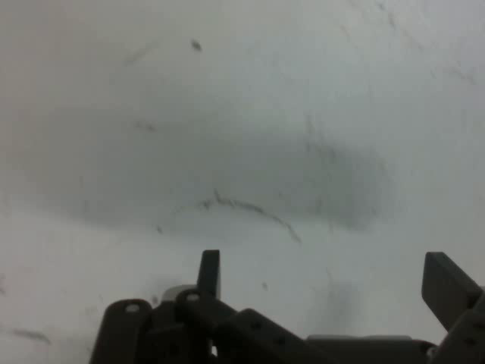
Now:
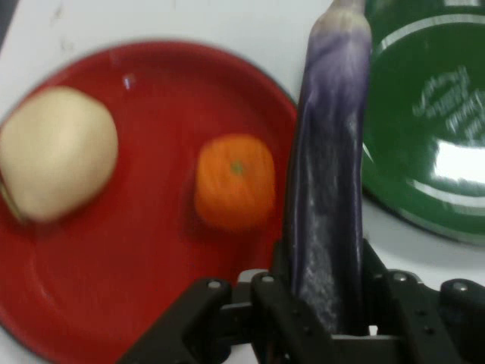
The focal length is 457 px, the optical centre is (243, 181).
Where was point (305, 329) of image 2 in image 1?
on the gripper
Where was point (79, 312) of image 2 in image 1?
out of view
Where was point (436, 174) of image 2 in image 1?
out of view
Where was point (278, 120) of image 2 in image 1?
out of view
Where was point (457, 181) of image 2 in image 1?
out of view
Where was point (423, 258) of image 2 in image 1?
out of view
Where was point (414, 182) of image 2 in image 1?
out of view
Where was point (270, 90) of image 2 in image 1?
out of view
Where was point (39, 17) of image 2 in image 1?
out of view
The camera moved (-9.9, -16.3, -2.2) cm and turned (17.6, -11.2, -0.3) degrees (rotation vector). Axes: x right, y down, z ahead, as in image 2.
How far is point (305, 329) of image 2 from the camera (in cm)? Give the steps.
In image 1: it moves with the camera, so can't triangulate
Depth ≈ 10.2 cm
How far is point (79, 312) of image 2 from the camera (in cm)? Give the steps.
In image 1: out of view, so can't triangulate
Depth ≈ 31.7 cm
